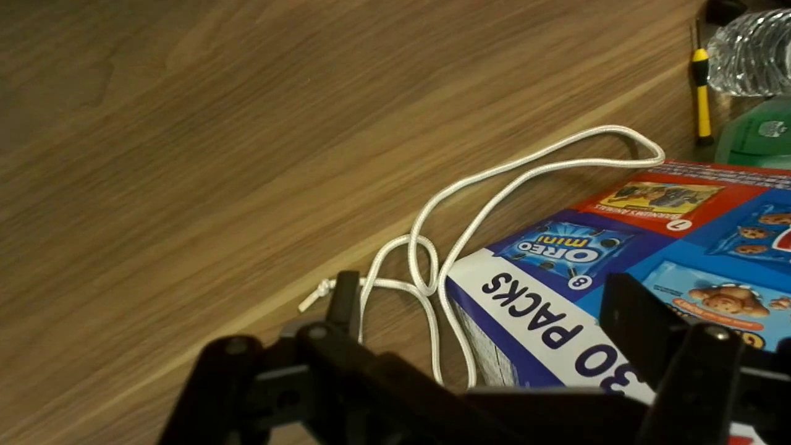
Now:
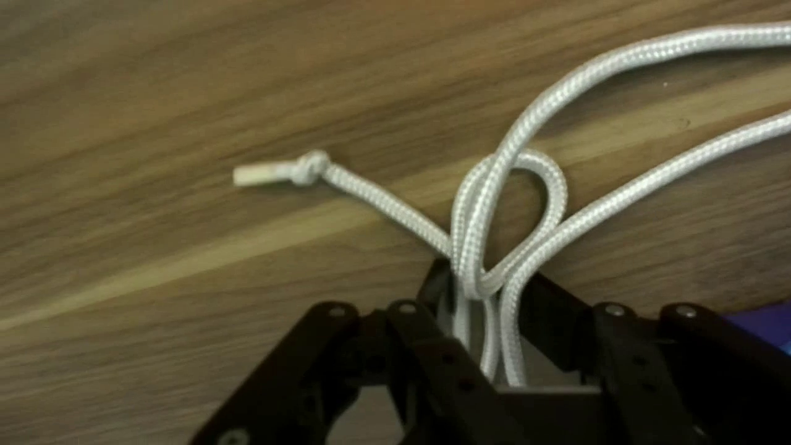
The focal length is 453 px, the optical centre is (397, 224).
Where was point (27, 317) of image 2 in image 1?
[137, 387]
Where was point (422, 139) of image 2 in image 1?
[343, 235]
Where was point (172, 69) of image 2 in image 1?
[226, 230]
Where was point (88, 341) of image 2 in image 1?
[176, 391]
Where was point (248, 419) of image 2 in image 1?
on the gripper
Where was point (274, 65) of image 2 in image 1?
[273, 218]
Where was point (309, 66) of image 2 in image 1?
[289, 215]
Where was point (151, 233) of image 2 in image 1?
[215, 313]
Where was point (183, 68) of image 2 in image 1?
[231, 228]
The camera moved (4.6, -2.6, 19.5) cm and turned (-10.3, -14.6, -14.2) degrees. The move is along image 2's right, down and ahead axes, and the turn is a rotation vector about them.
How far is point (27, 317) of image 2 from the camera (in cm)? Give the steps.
Same point in image 1: (137, 387)
Lens distortion: small
Corrected for the turn = (137, 387) rotated by (10.3, 14.6, 14.2) degrees = (261, 243)
Parallax in x = 261 - 27 = 234 px
Pixels from centre = 261 - 397 = -136 px
Depth = (focal length * move right - pixels from centre * move ahead) / parallax = (453 * 4.6 - (-136) * 19.5) / 234 = (2083.8 - (-2652)) / 234 = 4735.8 / 234 = 20.2 cm
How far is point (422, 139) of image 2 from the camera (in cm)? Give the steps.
Same point in image 1: (343, 235)
Lens distortion: small
Corrected for the turn = (343, 235) rotated by (10.3, 14.6, 14.2) degrees = (467, 154)
Parallax in x = 467 - 422 = 45 px
Pixels from centre = 467 - 397 = 70 px
Depth = (focal length * move right - pixels from centre * move ahead) / parallax = (453 * 4.6 - 70 * 19.5) / 45 = (2083.8 - 1365) / 45 = 718.8 / 45 = 16.0 cm
